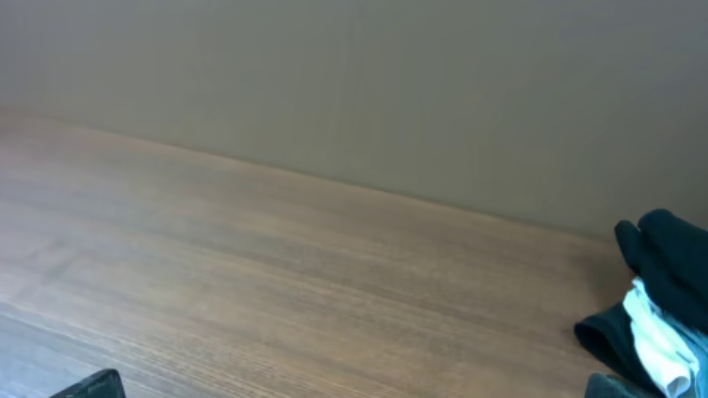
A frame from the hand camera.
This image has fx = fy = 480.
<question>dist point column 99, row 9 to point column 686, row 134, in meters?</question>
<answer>Approx. 0.756 m.</answer>
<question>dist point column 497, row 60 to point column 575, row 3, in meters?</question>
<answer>Approx. 0.093 m.</answer>
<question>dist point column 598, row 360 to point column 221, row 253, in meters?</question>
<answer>Approx. 0.352 m.</answer>
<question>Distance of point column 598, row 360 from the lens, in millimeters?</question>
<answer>Approx. 375 mm.</answer>
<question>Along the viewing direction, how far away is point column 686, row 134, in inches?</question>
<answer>Approx. 19.8 in.</answer>
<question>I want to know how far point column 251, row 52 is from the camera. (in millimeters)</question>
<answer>Approx. 629 mm.</answer>
